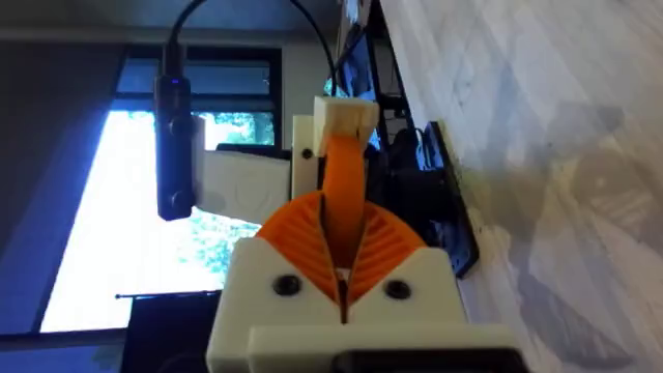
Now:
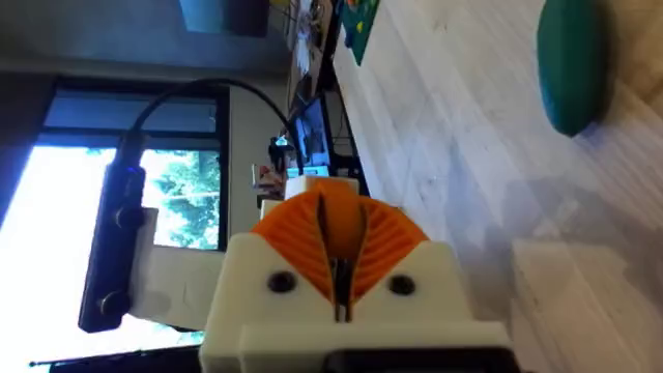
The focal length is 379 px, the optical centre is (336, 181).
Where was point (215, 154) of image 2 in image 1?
[270, 119]
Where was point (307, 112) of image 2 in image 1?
[353, 53]
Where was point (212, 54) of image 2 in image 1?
[265, 16]
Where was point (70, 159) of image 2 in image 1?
[141, 121]
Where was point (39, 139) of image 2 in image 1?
[113, 104]
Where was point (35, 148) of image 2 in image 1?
[111, 112]
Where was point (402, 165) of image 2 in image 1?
[442, 76]
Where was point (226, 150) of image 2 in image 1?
[279, 112]
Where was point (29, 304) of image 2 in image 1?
[113, 249]
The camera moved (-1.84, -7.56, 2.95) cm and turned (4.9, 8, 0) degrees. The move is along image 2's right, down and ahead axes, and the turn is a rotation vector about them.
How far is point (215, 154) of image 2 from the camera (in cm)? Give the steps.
Same point in image 1: (270, 119)
Lens distortion: small
Without the rotation = (270, 119) rotated by (-4.9, -8, 0) degrees = (215, 150)
Disparity in y = 150 - 154 = -4 px, too small to triangulate
Depth ≈ 389.6 cm
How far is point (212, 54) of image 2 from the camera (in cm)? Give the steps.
Same point in image 1: (265, 16)
Lens distortion: small
Without the rotation = (265, 16) rotated by (-4.9, -8, 0) degrees = (212, 48)
Disparity in y = 48 - 54 = -6 px, too small to triangulate
Depth ≈ 391.5 cm
